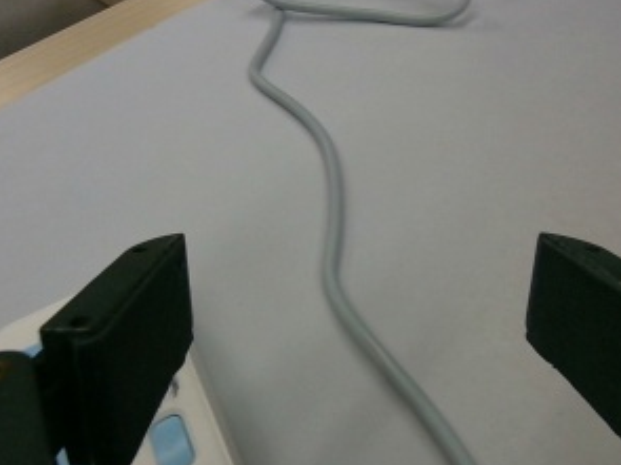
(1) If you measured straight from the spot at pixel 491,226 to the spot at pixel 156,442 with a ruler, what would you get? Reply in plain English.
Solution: distance from the spot at pixel 491,226 to the spot at pixel 156,442 is roughly 176 mm
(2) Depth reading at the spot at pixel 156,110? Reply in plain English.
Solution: Relative to the camera, the spot at pixel 156,110 sits at a depth of 297 mm.
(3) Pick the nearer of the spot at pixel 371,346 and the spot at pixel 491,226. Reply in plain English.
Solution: Between the spot at pixel 371,346 and the spot at pixel 491,226, the one closer to the camera is the spot at pixel 371,346.
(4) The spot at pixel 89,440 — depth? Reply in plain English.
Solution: Looking through the camera, the spot at pixel 89,440 is about 68 mm away.
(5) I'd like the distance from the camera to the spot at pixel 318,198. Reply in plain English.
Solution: The spot at pixel 318,198 is at a depth of 245 mm.
